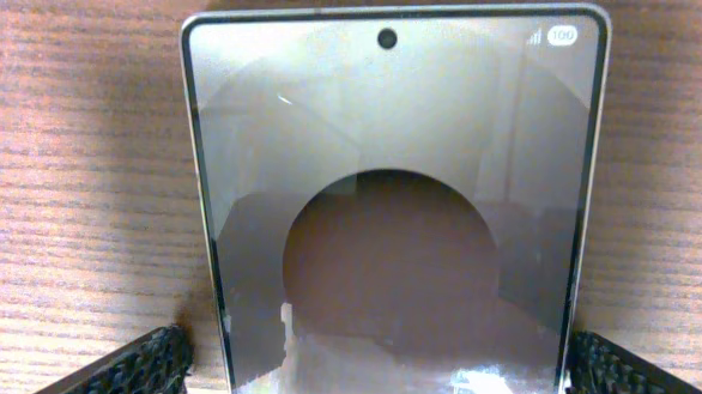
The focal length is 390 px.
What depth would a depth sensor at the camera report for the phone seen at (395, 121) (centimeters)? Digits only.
7.3
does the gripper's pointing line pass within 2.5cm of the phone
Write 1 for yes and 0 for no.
0
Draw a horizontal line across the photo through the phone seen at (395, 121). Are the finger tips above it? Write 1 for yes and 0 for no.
0
